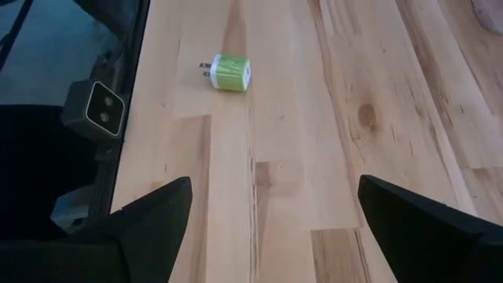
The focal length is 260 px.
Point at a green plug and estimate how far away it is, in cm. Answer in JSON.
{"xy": [229, 71], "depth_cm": 25.2}
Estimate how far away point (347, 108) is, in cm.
25.2
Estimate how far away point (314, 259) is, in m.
0.202
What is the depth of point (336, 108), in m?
0.253
